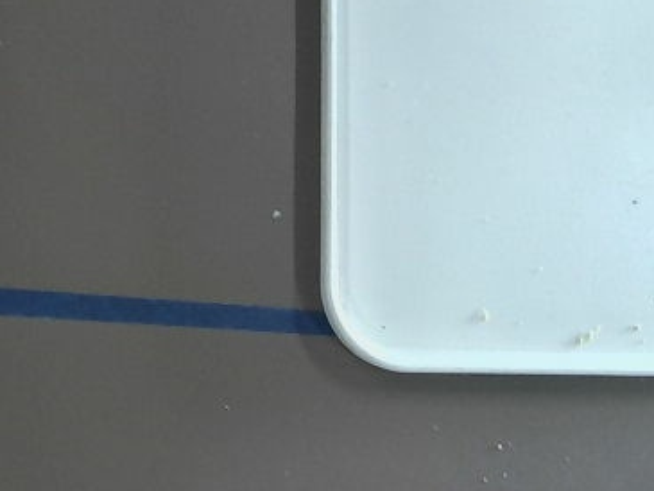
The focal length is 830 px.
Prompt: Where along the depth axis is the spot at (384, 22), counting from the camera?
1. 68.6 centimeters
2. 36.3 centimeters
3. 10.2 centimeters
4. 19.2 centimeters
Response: 2

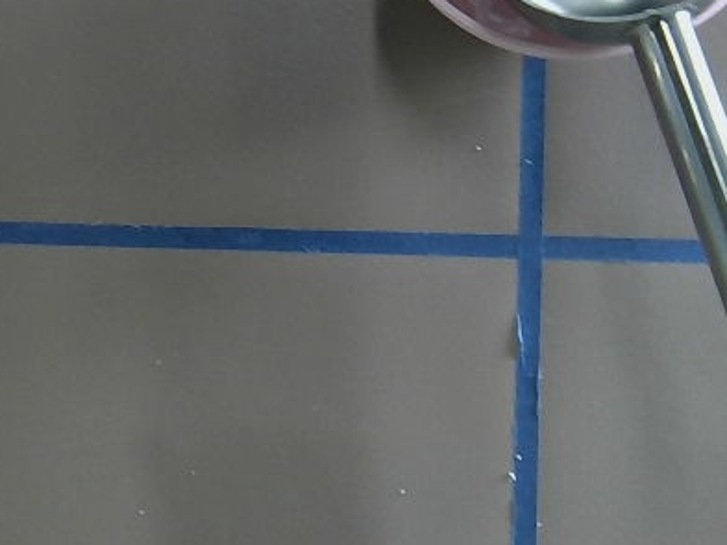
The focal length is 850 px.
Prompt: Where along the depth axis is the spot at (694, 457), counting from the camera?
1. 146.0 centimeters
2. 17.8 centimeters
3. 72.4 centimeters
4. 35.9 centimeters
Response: 4

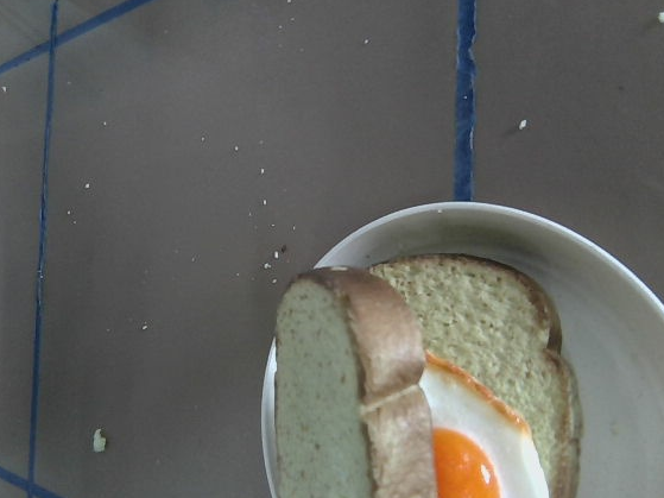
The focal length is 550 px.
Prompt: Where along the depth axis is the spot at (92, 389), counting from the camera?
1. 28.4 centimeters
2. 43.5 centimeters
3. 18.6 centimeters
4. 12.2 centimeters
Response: 2

